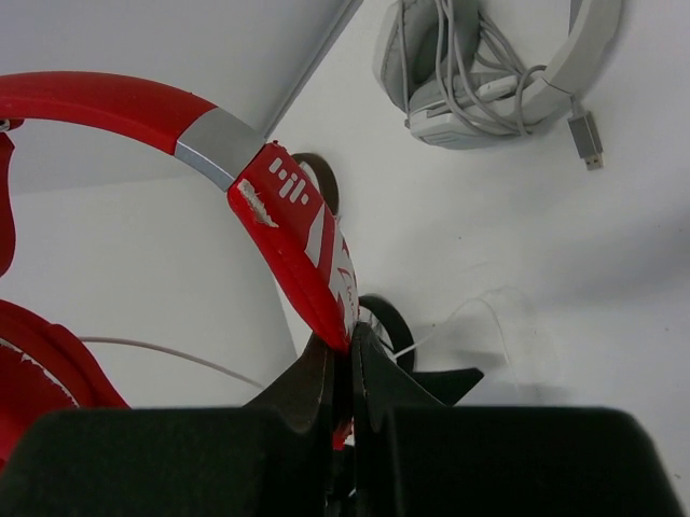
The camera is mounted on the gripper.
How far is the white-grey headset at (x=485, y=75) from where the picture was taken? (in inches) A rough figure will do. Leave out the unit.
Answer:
13
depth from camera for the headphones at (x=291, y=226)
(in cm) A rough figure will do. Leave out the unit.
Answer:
10
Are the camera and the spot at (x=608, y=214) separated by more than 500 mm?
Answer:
nope
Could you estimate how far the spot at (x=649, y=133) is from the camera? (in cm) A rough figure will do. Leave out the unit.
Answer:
32
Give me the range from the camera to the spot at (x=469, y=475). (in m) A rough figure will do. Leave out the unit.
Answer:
0.03
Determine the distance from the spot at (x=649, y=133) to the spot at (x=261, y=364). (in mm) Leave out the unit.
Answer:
944
